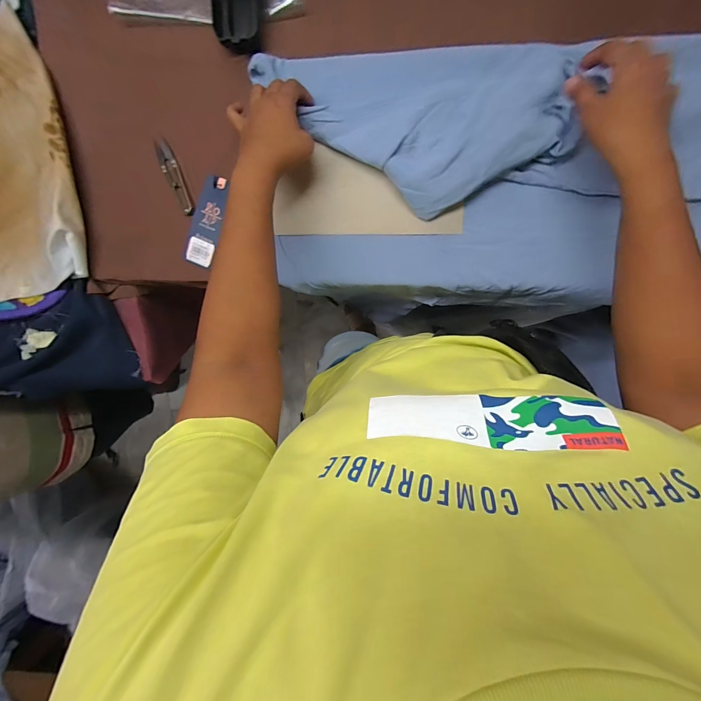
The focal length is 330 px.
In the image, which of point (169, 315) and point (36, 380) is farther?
point (36, 380)

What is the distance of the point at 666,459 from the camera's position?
18.3cm

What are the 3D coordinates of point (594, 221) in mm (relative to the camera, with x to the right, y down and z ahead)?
(306, -162, 404)

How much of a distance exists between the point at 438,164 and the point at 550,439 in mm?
330

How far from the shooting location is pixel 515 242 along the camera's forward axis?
1.404 feet

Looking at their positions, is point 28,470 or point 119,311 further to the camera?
point 28,470

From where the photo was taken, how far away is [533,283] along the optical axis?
436 millimetres

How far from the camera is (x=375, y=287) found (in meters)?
0.466

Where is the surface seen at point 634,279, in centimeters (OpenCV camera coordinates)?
(26.8, -6.7, 30.4)

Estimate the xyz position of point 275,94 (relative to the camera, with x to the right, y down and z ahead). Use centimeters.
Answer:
(-8.2, -27.9, 35.4)

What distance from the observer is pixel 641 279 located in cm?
29.9

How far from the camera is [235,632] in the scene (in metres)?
0.125

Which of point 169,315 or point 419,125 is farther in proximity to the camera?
point 169,315

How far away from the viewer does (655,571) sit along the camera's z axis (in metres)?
0.136

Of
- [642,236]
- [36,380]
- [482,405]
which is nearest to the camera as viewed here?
[482,405]

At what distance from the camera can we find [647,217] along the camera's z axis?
0.943 ft

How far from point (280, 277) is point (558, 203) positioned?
372 mm

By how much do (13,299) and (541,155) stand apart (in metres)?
0.786

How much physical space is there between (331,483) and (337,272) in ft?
1.112

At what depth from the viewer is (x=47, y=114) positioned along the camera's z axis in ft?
1.406

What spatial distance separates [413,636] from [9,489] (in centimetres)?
102.9

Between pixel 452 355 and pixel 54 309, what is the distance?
58.8 centimetres

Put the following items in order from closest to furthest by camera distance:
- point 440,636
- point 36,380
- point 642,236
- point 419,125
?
point 440,636 → point 642,236 → point 419,125 → point 36,380
